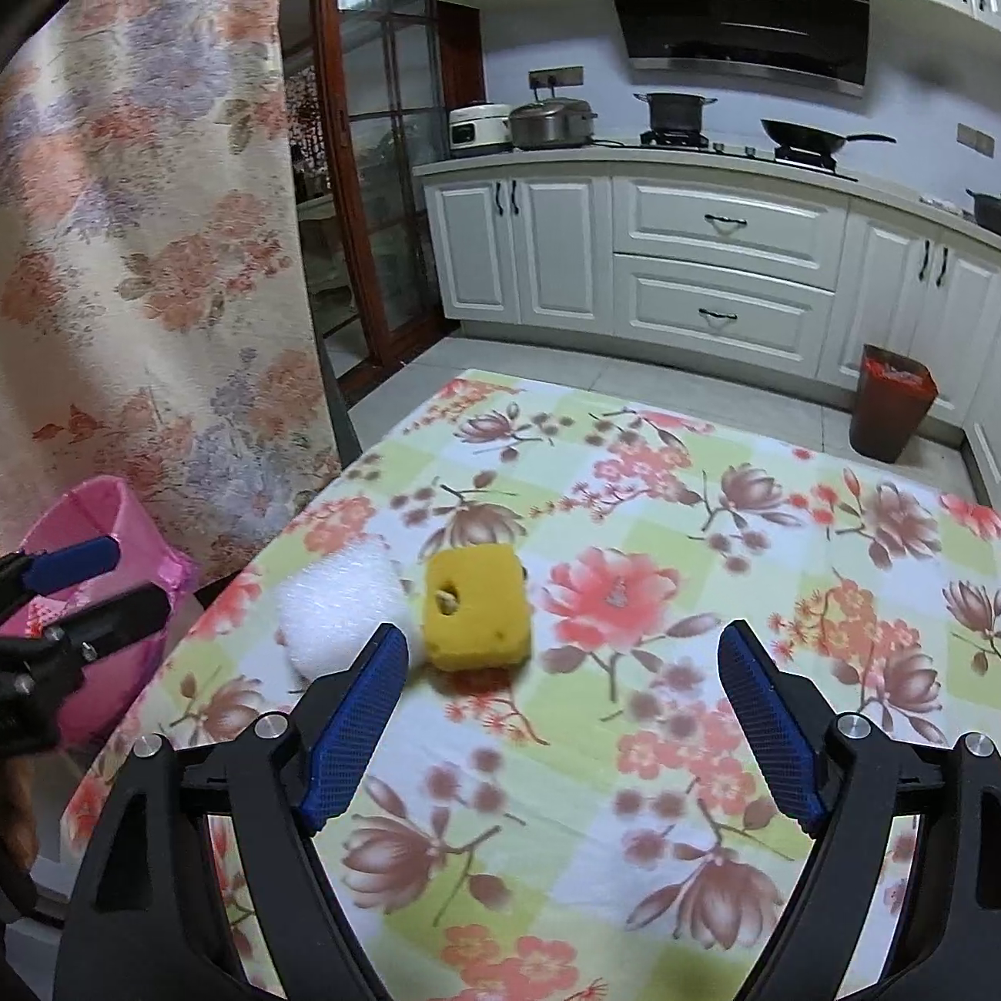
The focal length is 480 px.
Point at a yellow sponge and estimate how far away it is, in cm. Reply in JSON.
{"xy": [477, 613], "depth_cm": 23.0}
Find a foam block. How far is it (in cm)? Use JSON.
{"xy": [336, 603], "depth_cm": 21.1}
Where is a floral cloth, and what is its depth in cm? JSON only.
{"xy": [567, 828], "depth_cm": 17.7}
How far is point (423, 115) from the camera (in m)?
1.474
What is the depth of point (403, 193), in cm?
163.8
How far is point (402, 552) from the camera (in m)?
0.301
